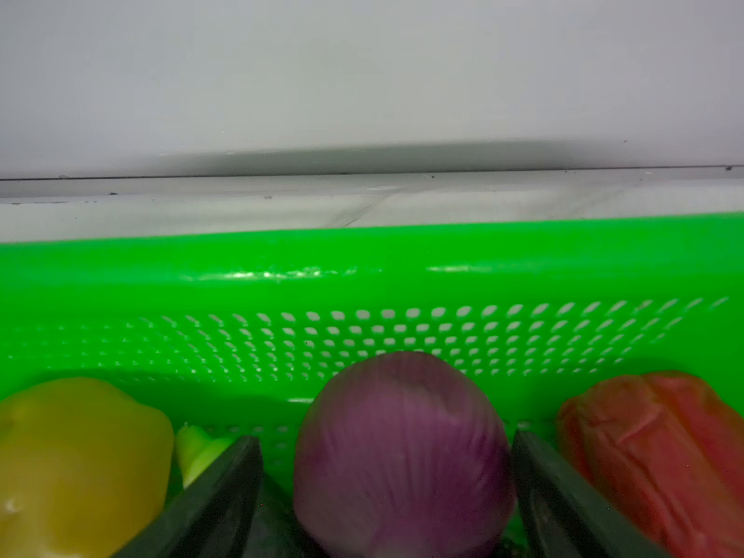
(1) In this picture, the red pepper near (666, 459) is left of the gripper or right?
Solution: right
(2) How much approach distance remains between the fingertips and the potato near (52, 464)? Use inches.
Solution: 0.2
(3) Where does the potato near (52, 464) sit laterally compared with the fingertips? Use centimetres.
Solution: 10.9 to the left
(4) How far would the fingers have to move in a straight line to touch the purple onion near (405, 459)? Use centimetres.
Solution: 1.0
